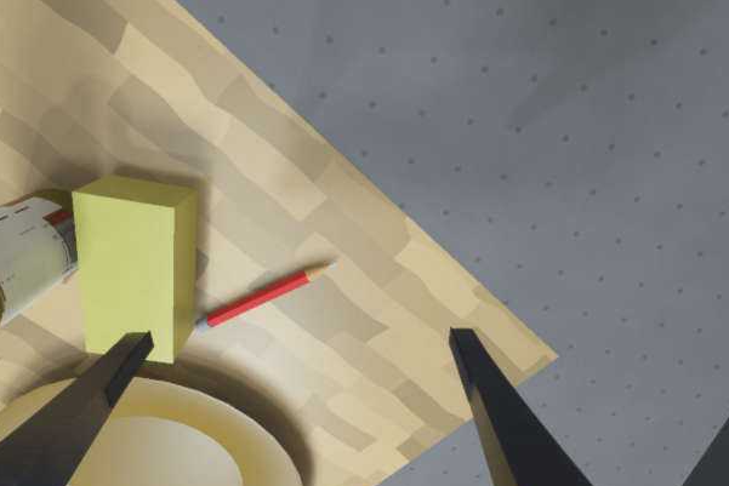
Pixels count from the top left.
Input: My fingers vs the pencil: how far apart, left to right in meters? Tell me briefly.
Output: 0.039 m to the left.
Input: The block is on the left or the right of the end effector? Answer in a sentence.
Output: The answer is left.
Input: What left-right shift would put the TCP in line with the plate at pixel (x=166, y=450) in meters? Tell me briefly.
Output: About 0.122 m to the left, I think.
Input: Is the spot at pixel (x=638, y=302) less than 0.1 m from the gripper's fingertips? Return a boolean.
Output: False
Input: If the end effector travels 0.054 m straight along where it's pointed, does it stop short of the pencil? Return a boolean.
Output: True
